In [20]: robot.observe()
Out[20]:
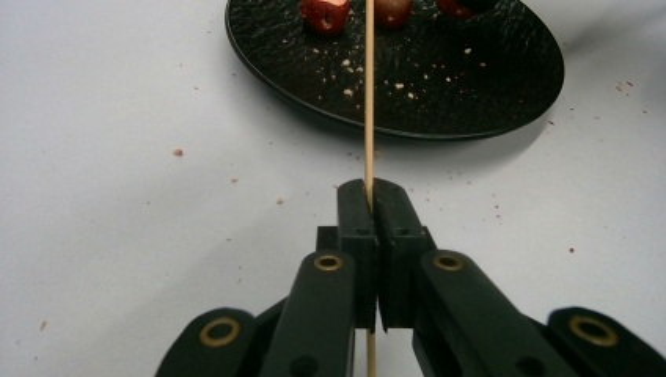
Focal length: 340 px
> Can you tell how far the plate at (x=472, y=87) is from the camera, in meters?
0.200 m
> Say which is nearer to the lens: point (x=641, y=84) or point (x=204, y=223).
point (x=204, y=223)
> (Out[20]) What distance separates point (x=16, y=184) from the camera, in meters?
0.146 m
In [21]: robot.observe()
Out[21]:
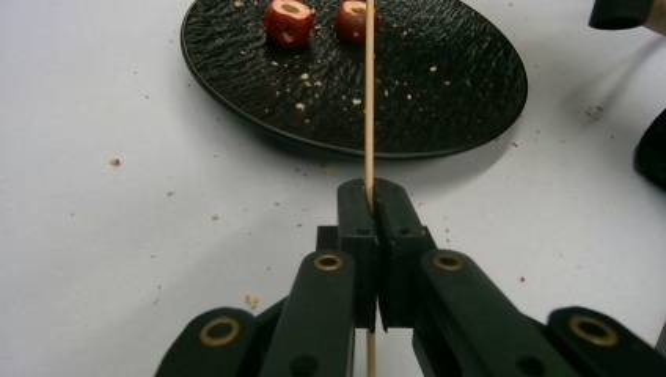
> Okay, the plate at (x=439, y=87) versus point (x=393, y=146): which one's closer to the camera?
point (x=393, y=146)
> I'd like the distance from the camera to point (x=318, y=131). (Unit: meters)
0.159 m
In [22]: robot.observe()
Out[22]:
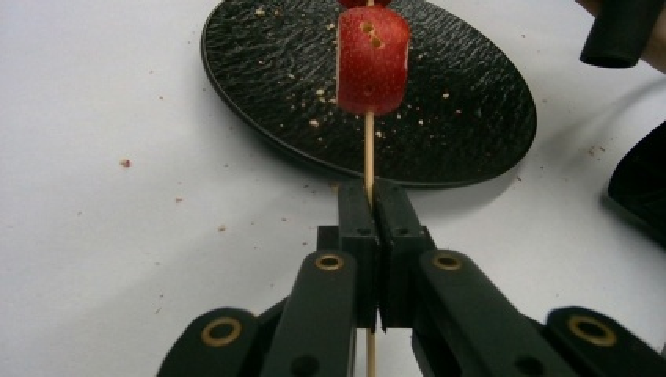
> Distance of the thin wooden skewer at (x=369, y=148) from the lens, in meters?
0.104 m
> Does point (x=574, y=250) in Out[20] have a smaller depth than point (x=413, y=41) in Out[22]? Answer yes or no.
yes
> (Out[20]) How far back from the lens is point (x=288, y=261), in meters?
0.139 m
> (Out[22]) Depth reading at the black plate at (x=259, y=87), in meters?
0.184 m
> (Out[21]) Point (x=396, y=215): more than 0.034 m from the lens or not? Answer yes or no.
yes
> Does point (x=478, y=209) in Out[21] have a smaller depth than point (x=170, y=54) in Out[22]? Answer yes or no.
yes
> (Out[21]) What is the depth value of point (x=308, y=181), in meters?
0.165 m
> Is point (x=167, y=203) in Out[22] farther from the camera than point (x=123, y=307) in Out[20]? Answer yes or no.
yes
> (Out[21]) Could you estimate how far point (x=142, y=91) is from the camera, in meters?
0.188 m
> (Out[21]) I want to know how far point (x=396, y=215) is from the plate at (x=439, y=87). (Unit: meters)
0.151 m
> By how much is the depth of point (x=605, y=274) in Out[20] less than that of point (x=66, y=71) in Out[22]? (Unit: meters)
0.034 m
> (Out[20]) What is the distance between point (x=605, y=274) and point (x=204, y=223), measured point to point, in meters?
0.177 m
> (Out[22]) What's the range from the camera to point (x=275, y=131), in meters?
0.157 m
